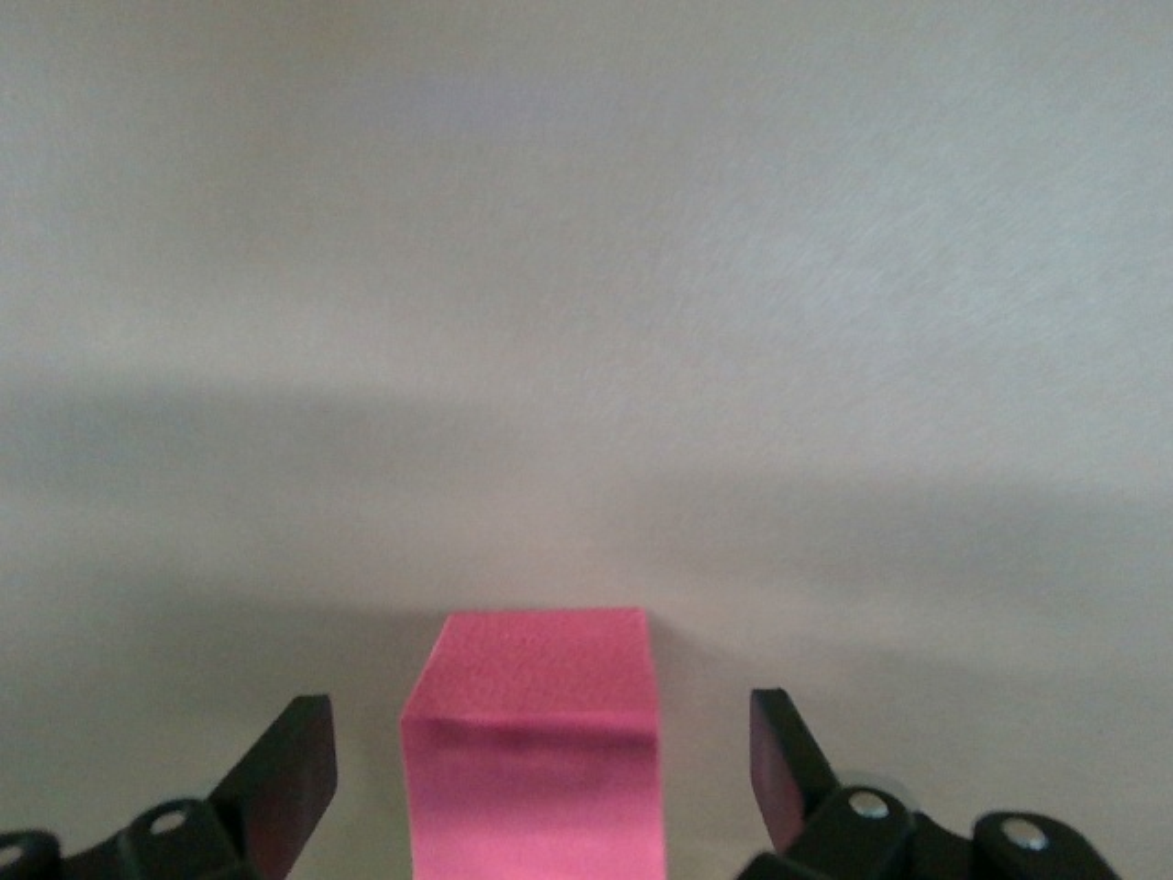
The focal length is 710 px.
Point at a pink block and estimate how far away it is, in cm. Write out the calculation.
Pixel: (532, 715)
Opposite edges: (404, 750), (657, 743)
Span in the image = sqrt((657 - 404)^2 + (750 - 743)^2) = 253 px
Real span: about 5.6 cm
Depth = focal length * real span / span in the image = 710 * 5.6 / 253 = 15.7 cm
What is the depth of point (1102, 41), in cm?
19.5
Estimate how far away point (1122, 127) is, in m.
0.198
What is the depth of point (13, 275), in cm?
20.4
